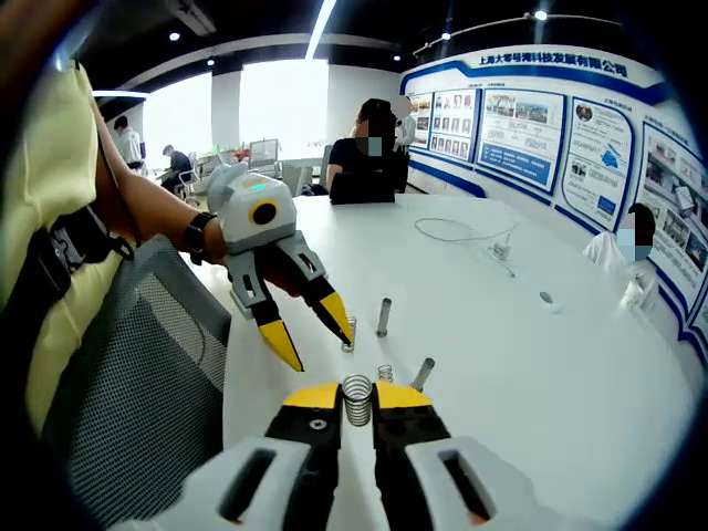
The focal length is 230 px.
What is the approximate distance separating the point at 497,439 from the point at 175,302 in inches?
16.08

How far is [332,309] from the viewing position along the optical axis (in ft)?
0.68

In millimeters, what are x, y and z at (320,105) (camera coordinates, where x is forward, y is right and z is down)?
(3589, -717, -3223)

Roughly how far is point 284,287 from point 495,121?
295.8cm

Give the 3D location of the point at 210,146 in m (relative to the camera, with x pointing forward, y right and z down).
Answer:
(3.386, -2.866, -2.482)

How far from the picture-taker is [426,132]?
130.95 inches

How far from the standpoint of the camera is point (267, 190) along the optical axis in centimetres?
18.3

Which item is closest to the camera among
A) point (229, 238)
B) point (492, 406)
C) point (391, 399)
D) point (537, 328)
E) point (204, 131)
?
point (391, 399)

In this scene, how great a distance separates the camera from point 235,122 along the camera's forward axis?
3.30 m

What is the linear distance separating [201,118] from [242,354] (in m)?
4.98

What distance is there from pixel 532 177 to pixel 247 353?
260.9 centimetres

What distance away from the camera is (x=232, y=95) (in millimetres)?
2962

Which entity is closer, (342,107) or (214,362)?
(214,362)

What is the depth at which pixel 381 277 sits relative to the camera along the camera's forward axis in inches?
16.48

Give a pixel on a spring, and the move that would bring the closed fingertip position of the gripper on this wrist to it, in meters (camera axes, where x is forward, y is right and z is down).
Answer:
(356, 389), offset (-0.014, -0.005, -0.001)

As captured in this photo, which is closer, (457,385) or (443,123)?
(457,385)

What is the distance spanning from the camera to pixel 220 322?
298 mm

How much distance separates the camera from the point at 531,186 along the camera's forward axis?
1.75 m
